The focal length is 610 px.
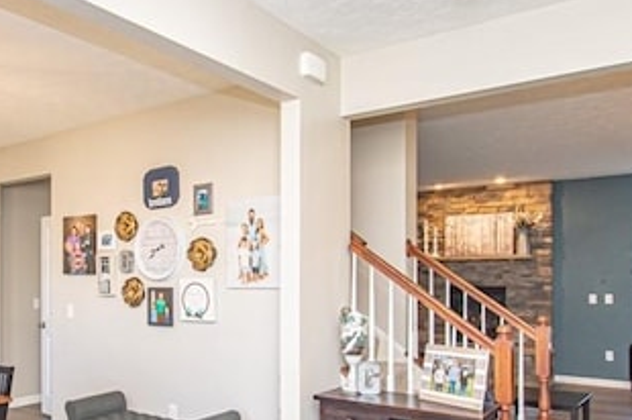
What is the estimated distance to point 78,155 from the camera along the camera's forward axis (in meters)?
5.25

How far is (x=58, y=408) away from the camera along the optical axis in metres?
5.17

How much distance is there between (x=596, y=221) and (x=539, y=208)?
68 cm

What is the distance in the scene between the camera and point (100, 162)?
5.09 m

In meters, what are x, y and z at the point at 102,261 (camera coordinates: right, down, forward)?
(-1.83, 0.45, 4.99)

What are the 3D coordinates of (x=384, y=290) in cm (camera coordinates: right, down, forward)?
(49, 63, 471)

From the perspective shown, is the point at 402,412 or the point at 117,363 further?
the point at 117,363

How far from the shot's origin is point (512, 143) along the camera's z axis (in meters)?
6.41

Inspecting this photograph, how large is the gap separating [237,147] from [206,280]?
0.97 meters

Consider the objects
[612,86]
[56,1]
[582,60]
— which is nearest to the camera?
[56,1]

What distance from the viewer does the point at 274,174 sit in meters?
4.14

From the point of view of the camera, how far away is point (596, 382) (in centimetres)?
843

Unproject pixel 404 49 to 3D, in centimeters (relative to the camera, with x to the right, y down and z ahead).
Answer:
(47, -89, 371)

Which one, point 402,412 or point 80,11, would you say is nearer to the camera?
point 80,11

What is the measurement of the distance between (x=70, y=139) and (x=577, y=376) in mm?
7113

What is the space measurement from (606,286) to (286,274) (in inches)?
253

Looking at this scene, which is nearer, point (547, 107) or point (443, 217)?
point (547, 107)

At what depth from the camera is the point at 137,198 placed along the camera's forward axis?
190 inches

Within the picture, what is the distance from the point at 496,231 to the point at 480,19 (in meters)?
5.87

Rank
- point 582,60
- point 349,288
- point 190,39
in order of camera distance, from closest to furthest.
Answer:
point 190,39 → point 582,60 → point 349,288

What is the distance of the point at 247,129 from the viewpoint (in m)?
4.30

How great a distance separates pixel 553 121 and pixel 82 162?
4049 millimetres

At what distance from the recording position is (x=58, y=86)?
411cm
